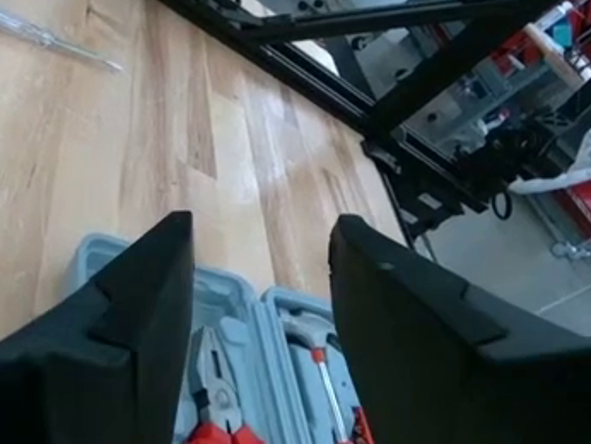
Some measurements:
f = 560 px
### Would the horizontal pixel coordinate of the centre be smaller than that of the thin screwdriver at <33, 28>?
No.

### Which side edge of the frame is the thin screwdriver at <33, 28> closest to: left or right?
Left.

